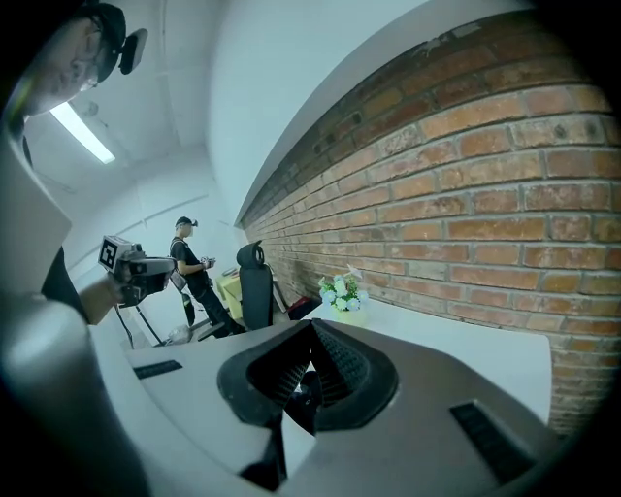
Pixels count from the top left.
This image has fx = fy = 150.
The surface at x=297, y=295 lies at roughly 141.9 cm from the camera.
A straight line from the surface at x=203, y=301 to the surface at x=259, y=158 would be 163.8 cm long.
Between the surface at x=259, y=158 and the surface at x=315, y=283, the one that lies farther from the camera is the surface at x=315, y=283.
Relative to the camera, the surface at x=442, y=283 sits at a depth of 32.0 cm.
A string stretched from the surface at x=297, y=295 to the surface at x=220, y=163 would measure 170.3 cm.
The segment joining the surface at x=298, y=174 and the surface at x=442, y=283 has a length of 69.9 cm.
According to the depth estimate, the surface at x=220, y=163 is 138.7 cm from the camera.
